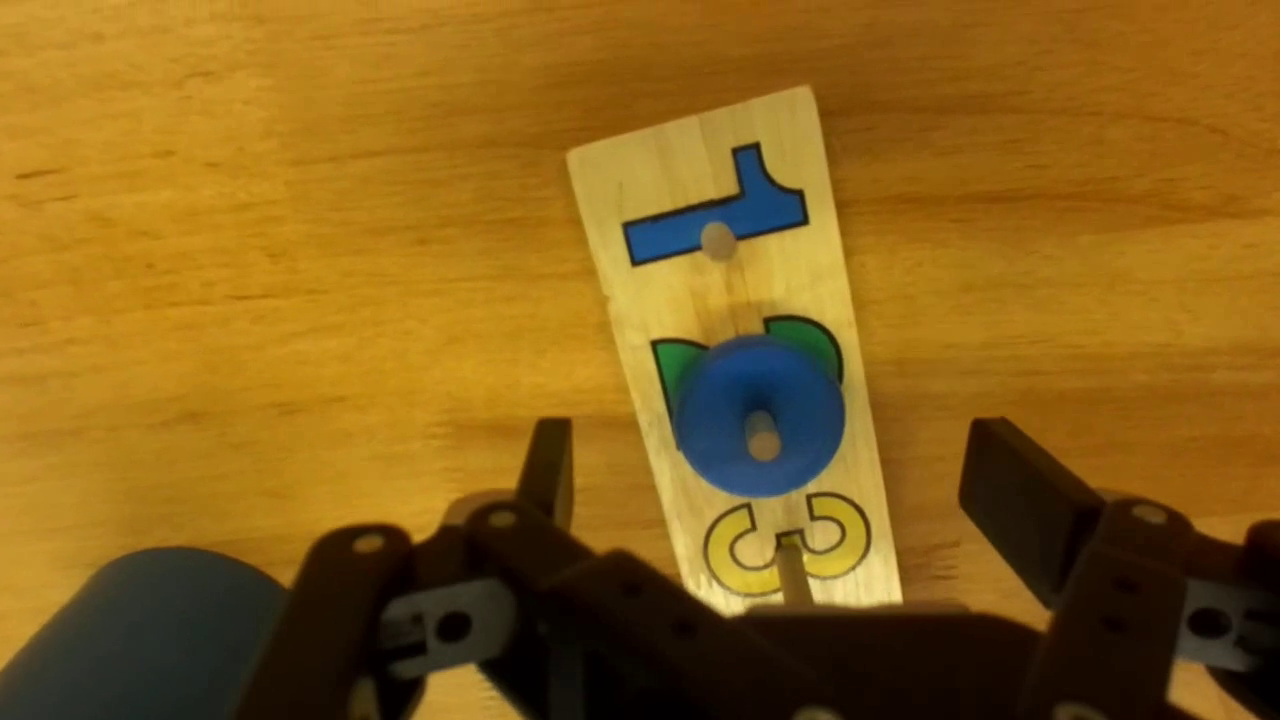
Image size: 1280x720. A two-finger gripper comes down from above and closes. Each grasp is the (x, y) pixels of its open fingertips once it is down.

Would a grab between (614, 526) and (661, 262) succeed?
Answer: No

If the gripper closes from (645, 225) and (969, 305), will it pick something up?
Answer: No

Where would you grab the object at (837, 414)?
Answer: [[745, 531], [764, 278]]

